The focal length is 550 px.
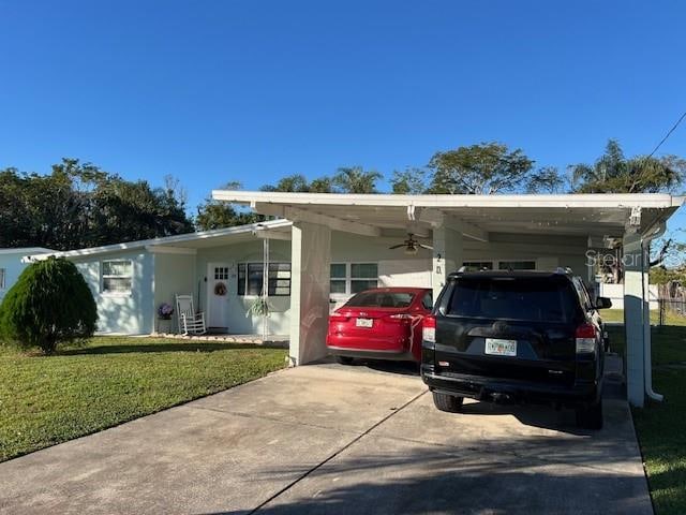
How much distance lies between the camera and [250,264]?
15.7 m

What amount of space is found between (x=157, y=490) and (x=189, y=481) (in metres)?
0.27

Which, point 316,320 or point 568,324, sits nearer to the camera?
point 568,324

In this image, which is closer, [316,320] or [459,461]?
[459,461]

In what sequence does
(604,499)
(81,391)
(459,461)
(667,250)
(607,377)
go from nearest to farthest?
1. (604,499)
2. (459,461)
3. (81,391)
4. (607,377)
5. (667,250)

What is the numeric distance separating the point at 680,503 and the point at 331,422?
340cm

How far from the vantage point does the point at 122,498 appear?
4133mm

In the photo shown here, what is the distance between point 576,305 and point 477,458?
179 cm

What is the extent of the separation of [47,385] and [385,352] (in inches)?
192

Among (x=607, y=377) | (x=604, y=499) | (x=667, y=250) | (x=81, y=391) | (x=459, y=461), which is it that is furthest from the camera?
(x=667, y=250)

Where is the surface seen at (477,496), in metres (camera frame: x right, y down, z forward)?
(1.04, 1.85, 4.27)

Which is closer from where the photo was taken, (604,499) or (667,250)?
(604,499)

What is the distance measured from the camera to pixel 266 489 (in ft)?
14.2

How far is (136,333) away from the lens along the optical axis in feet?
51.7

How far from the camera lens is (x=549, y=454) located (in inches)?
208

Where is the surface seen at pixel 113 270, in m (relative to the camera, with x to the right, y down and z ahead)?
(-6.96, 0.41, 16.67)

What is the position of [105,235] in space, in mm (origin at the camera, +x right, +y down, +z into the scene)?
(-14189, -1313, 32906)

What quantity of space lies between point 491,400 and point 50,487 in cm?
400

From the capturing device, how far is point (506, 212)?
8.41 m

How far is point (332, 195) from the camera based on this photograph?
8.59 m

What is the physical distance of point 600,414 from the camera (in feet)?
19.6

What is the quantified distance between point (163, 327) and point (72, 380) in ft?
25.4

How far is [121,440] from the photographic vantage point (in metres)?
5.45
